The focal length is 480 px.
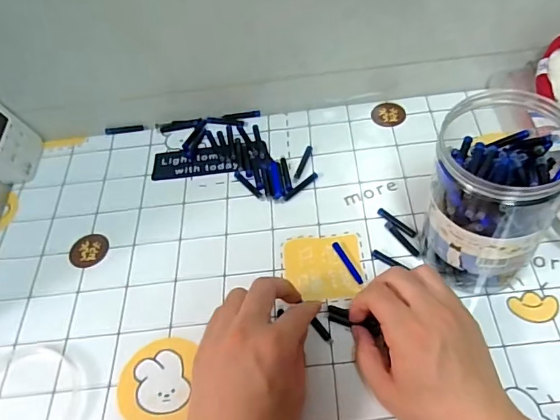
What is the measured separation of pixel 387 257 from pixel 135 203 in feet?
0.936

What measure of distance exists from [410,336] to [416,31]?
35.1 cm

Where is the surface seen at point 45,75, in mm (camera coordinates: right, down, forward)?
(-269, -155, 584)

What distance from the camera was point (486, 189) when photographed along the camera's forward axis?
328 mm

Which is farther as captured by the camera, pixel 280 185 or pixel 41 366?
pixel 280 185

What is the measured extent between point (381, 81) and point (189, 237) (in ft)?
0.970

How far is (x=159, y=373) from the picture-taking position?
16.38 inches

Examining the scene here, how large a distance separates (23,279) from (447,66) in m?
0.520

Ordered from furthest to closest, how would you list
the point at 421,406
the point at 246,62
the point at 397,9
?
the point at 246,62
the point at 397,9
the point at 421,406

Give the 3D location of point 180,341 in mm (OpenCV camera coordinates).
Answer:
(-88, 118, 433)

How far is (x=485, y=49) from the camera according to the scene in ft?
1.778

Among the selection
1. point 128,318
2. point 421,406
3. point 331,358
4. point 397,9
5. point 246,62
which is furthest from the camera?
point 246,62

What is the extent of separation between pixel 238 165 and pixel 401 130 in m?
0.194

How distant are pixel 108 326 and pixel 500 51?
0.516 metres

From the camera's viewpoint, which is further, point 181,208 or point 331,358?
point 181,208

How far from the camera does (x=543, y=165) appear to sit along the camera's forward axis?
1.151ft

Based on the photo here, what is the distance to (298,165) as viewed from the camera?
541 millimetres

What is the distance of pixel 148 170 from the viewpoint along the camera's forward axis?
0.576 metres

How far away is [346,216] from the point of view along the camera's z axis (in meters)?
0.492

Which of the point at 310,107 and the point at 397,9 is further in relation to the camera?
the point at 310,107

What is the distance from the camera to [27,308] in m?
0.478

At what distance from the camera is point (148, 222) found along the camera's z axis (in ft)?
1.730

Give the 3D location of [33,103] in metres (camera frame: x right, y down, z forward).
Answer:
(-0.290, -0.125, 0.600)
